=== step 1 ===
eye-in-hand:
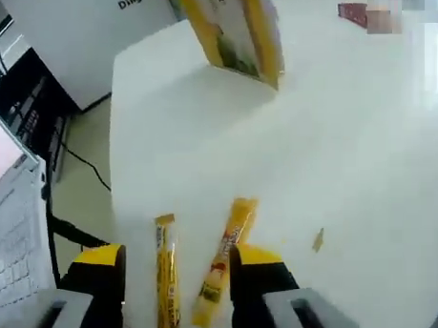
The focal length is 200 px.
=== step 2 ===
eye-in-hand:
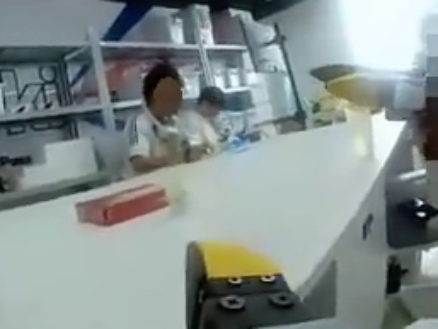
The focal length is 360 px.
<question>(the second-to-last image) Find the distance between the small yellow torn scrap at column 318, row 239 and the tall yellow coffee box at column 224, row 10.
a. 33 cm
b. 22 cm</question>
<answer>a</answer>
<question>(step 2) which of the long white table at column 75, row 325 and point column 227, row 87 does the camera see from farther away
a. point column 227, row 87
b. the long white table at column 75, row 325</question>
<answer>a</answer>
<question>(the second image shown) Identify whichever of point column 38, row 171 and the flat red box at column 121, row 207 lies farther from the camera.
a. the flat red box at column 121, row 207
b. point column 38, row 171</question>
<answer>b</answer>
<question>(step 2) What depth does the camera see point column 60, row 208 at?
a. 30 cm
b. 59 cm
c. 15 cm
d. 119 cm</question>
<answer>d</answer>
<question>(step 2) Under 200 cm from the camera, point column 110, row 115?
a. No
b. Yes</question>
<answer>a</answer>
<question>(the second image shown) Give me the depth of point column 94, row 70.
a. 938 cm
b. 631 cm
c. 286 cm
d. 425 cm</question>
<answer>c</answer>
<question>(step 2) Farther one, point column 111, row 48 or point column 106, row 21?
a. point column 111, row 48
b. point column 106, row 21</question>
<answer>b</answer>
